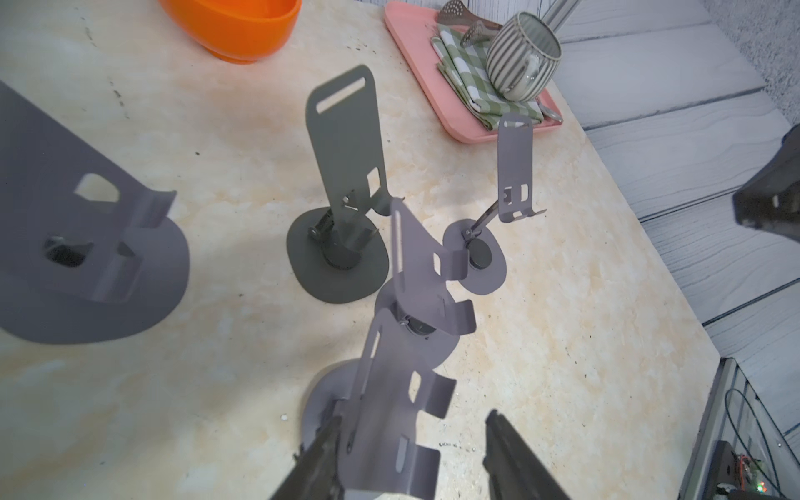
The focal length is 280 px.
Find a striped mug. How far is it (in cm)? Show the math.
Position in the image: (523, 58)
Edges: (494, 37), (550, 79)
Apparent span = √((550 - 494)² + (79 - 37)²) = 70 px
Real span ≈ 9.5 cm
Depth = focal length · real span / apparent span = 280 · 9.5 / 70 = 38.0 cm
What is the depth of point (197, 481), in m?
0.152
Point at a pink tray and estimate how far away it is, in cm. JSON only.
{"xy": [409, 19], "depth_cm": 40.5}
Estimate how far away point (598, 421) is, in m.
0.311
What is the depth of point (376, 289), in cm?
23.9
